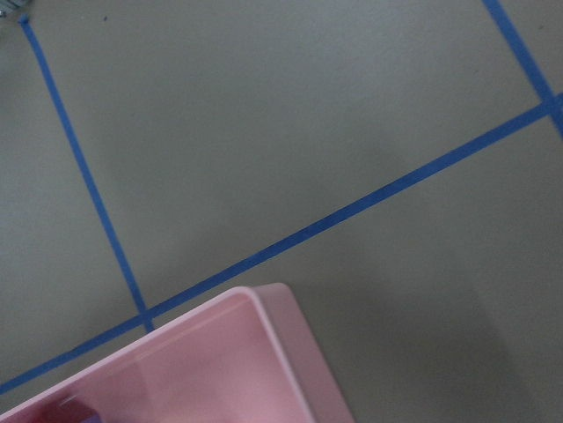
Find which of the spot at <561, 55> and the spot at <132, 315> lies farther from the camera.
the spot at <132, 315>
